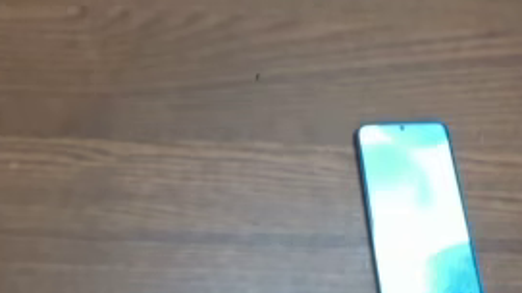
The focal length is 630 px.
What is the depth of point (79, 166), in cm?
46.8
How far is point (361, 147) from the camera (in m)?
0.491
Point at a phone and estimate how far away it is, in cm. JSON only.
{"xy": [426, 265], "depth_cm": 45.8}
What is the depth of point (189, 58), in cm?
51.3
